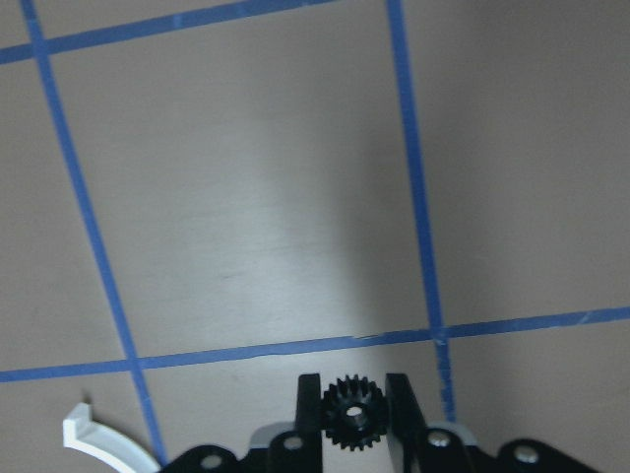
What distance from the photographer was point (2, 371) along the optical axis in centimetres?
37.6

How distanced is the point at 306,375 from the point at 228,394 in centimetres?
23.6

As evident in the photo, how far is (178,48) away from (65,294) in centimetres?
20.5

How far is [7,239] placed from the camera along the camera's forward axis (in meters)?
0.346

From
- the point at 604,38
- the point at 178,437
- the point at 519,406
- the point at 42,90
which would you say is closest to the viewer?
the point at 604,38

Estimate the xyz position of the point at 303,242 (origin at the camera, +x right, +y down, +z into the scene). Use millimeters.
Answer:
(-10, 3, 329)

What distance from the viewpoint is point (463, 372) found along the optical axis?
0.344m

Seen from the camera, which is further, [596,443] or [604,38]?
[596,443]

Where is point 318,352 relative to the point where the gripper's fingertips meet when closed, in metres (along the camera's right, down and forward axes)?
(-0.012, 0.030, 0.189)

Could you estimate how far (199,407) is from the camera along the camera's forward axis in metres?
0.369

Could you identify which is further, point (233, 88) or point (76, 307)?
point (76, 307)

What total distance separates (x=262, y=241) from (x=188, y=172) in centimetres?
7.1

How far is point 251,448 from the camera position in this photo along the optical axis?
108 millimetres

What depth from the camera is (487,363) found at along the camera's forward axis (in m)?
0.341

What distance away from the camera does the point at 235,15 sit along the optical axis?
296mm

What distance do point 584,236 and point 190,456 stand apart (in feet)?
0.988

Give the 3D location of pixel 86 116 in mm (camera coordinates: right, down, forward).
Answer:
(-162, -85, 319)

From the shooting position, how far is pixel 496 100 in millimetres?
296

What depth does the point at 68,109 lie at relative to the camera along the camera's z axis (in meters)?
0.319

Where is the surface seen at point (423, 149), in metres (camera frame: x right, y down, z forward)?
(0.071, -0.060, 0.307)

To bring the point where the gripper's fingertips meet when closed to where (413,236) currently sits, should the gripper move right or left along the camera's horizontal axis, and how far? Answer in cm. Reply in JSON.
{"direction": "right", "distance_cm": 5.5}

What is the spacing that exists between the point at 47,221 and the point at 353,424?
309 mm

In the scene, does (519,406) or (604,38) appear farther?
(519,406)

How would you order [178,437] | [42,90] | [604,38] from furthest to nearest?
[178,437], [42,90], [604,38]

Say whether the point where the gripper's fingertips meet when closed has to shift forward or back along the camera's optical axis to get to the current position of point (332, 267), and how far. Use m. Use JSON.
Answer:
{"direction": "forward", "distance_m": 0.172}

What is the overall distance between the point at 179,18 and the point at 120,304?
0.693ft

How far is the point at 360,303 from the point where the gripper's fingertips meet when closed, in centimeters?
17.8
